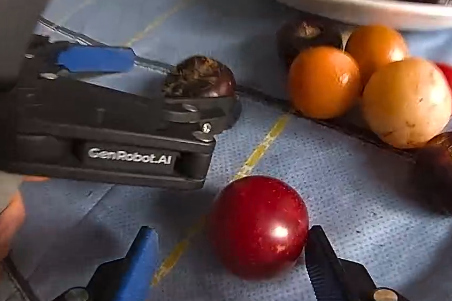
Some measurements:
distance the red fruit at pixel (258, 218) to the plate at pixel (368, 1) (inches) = 5.5
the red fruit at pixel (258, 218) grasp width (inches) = 1.4
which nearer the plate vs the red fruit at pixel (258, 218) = red fruit
